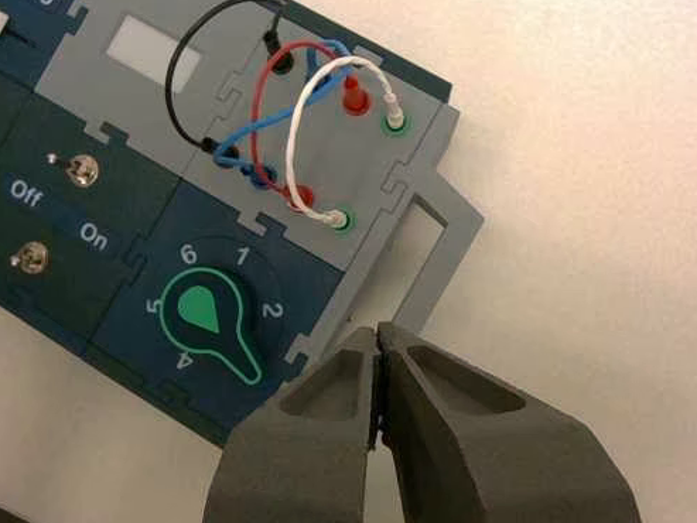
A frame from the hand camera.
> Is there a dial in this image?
yes
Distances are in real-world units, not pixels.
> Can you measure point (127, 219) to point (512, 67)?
248mm
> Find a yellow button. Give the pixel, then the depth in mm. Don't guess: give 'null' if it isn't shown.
null
